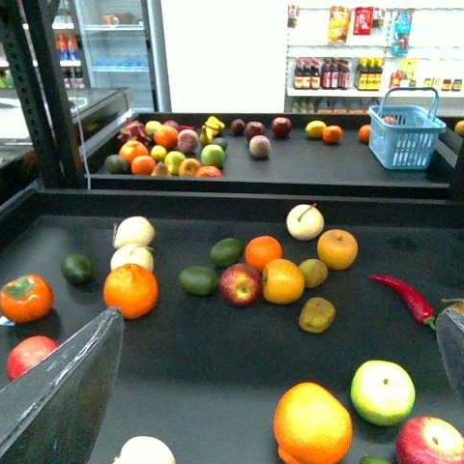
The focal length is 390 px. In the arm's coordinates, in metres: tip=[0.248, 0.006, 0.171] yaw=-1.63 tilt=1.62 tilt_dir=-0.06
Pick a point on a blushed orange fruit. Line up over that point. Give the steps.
Blushed orange fruit: pixel (311, 423)
Where the gripper would land: below the image
Error right in the image ≈ 0.060 m
Error up in the image ≈ 0.226 m
Image right, in the arm's axes = (cos(yaw), sin(yaw)) = (cos(-1.63), sin(-1.63)) = (-0.059, -0.998)
Image up, in the arm's axes = (-sin(yaw), cos(yaw)) = (0.998, -0.059)
Move = error right * image right + error up * image up = 0.060 * (-0.059, -0.998) + 0.226 * (0.998, -0.059) = (0.222, -0.073) m
Target = tip + move = (0.248, 0.006) + (0.222, -0.073) = (0.470, -0.067) m
Distance to move = sqrt(0.222^2 + (-0.073)^2) = 0.234 m
Lined up before moving (within 0.02 m)? 0.234 >= 0.02, so no
